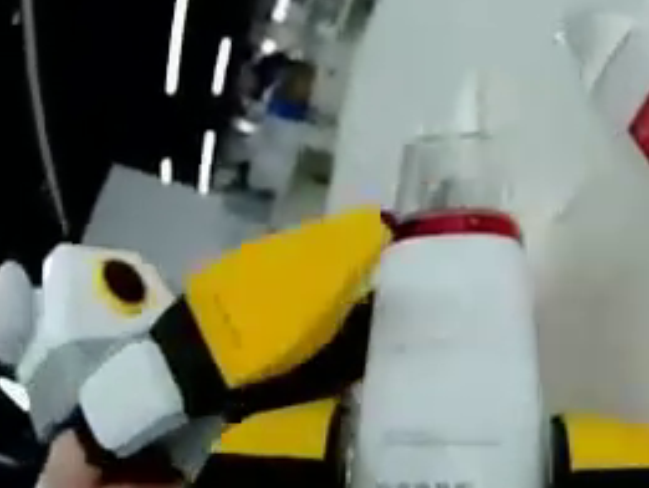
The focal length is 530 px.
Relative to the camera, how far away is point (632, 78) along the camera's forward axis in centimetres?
10.2

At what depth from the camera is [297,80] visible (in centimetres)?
293.1

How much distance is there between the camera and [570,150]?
0.175 meters

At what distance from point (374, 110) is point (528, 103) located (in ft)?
1.444

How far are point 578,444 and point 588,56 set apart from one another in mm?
101

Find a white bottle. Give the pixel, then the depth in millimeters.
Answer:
[446,419], 89 millimeters

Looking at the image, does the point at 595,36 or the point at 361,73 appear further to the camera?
the point at 361,73

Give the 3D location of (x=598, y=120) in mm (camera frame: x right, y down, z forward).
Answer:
(92, -41, 159)

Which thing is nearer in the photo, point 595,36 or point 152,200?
point 595,36

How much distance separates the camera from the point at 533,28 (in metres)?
0.227

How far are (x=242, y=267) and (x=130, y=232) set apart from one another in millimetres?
4484

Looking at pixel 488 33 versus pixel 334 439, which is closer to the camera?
pixel 334 439

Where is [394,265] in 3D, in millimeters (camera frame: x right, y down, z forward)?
(15, 5, 113)

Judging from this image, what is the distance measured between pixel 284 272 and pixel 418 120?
0.323 meters

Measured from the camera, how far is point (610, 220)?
0.143 m

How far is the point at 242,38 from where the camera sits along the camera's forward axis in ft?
15.940

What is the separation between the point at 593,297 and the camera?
14.5 cm

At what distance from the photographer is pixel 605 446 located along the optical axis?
8.2cm
